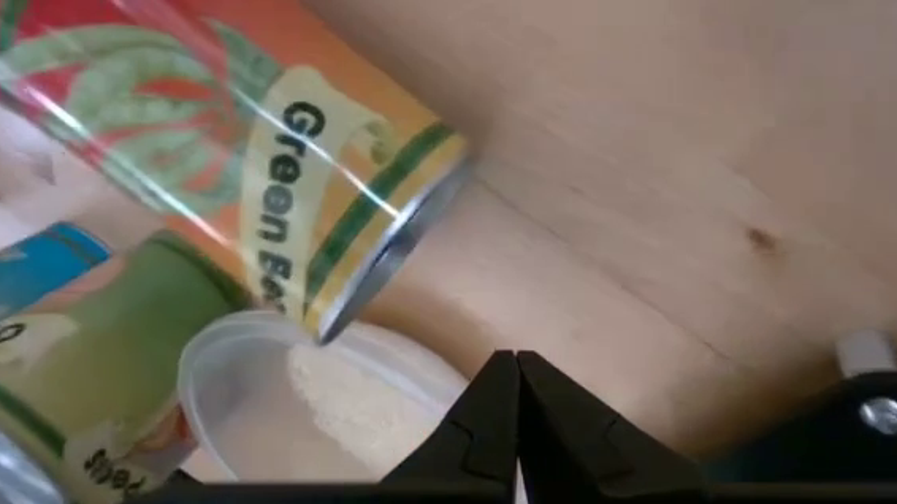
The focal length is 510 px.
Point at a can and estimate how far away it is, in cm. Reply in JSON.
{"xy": [78, 438], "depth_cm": 17.3}
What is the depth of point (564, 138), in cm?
13.9
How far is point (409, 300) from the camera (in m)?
0.20
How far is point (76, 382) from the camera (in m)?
0.18
